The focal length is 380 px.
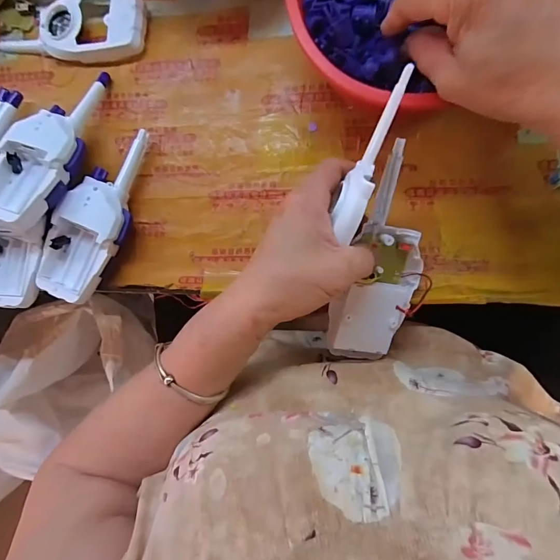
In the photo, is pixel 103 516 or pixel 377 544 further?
pixel 103 516

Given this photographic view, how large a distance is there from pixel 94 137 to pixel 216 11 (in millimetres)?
162

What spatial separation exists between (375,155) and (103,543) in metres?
0.29

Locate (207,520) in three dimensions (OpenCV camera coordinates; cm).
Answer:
(-3.6, 11.6, 17.3)

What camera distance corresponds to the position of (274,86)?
0.35 m

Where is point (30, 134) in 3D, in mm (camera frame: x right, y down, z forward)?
(-215, -123, 316)

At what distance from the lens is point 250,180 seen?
0.35 meters

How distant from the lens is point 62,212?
330mm

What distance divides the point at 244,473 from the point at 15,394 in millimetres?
529

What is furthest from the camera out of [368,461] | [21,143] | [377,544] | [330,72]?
[21,143]

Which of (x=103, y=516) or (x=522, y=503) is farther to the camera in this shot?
(x=103, y=516)

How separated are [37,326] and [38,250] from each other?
0.29 metres

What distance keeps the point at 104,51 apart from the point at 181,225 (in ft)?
0.59

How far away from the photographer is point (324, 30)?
11.03 inches

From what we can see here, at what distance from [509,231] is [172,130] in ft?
1.01

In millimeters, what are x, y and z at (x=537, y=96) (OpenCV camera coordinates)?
(128, -91, 208)

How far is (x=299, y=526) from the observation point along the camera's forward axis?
16.8cm

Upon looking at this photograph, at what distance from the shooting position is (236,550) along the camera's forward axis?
159mm

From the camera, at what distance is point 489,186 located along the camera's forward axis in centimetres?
33.1

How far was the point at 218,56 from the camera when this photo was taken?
35.9 cm

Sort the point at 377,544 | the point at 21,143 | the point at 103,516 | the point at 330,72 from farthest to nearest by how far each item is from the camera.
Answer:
the point at 21,143 → the point at 330,72 → the point at 103,516 → the point at 377,544

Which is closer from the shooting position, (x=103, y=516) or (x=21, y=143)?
(x=103, y=516)

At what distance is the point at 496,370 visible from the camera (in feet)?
1.07
